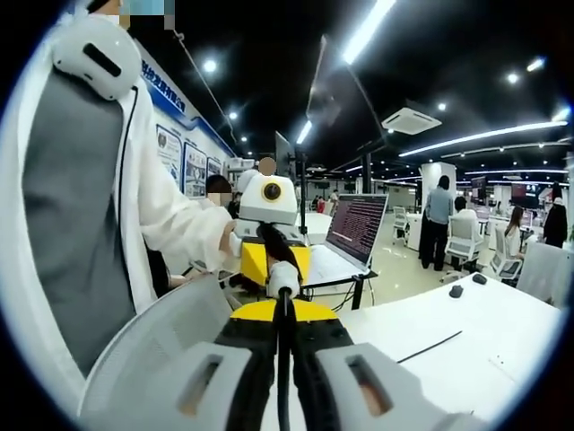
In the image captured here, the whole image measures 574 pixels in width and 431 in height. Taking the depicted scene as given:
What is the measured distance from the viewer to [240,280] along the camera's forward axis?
6.666 ft

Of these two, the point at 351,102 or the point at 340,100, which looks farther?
the point at 340,100

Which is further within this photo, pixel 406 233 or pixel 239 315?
pixel 406 233

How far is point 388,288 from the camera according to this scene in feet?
6.875

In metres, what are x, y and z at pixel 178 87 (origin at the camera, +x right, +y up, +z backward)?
(-1.505, 1.791, -1.855)

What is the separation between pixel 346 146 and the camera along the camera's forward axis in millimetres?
592

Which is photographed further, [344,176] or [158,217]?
[344,176]

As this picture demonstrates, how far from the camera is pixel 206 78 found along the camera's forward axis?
6.501 feet

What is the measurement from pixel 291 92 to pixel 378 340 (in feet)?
10.240

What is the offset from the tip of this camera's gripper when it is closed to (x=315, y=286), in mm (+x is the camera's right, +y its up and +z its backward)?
(74, -134, -373)

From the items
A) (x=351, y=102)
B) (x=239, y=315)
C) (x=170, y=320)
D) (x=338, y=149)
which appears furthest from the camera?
(x=338, y=149)

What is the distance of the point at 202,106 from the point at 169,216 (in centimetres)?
325.8

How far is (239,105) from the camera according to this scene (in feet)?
9.502

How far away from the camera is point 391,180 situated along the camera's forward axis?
5.233 meters

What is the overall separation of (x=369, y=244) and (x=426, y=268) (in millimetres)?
2999

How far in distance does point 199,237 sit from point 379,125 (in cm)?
46.9

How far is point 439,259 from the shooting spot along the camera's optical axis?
2314mm

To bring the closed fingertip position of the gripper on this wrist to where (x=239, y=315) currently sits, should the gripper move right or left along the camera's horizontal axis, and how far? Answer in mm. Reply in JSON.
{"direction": "left", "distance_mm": 29}

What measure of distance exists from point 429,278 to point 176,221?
313.6cm

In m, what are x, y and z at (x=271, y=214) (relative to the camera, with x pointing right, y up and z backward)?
(-0.021, 0.003, -0.254)

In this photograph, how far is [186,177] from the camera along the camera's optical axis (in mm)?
2402

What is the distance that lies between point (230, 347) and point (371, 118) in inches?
19.41

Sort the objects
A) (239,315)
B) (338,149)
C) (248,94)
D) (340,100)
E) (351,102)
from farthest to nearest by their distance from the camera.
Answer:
1. (248,94)
2. (338,149)
3. (340,100)
4. (351,102)
5. (239,315)

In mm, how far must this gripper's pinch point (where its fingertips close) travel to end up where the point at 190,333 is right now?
241

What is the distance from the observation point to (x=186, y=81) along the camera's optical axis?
73.56 inches

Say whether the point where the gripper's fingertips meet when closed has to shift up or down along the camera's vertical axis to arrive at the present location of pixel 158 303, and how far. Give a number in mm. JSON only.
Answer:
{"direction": "down", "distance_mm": 70}

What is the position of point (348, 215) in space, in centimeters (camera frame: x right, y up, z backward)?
(24.3, 0.6, -72.4)
